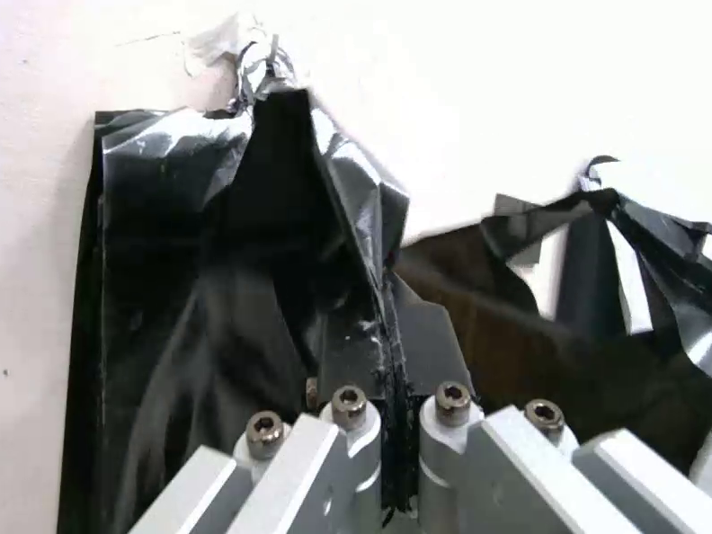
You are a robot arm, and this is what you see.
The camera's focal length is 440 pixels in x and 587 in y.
[INFO] point (225, 151) z distance from camera: 37.4 cm
[INFO] point (20, 442) observed depth: 34.4 cm
[INFO] camera depth of point (18, 513): 35.0 cm
[INFO] point (191, 130) depth from viewpoint: 36.0 cm
[INFO] depth of point (68, 48): 33.4 cm
[INFO] sensor-to-point (8, 321) distance: 32.8 cm
[INFO] camera-to-point (106, 93) distance: 34.7 cm
[INFO] true distance point (8, 321) to point (20, 442): 7.8 cm
